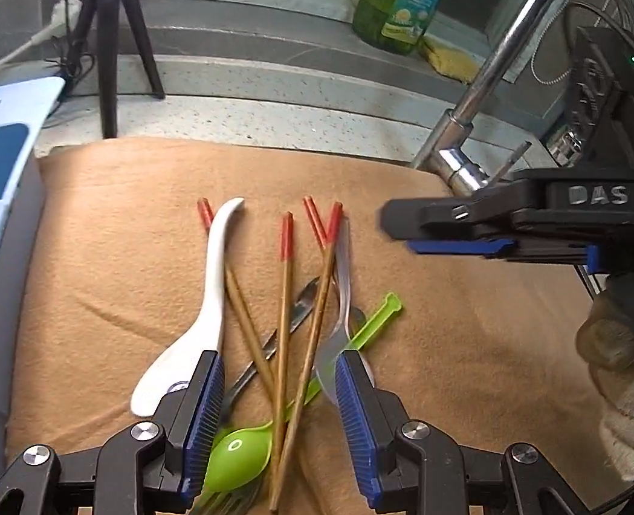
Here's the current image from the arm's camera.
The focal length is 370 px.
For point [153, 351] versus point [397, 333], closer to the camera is point [153, 351].
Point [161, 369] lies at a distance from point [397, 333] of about 154 mm.
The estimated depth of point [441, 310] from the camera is 271 mm.
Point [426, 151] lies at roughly 389 mm from the camera.
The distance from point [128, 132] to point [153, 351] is 252 mm.
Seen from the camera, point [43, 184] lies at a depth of 227 mm.
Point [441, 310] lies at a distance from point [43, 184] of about 322 mm.
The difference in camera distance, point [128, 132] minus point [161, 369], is 153 mm.
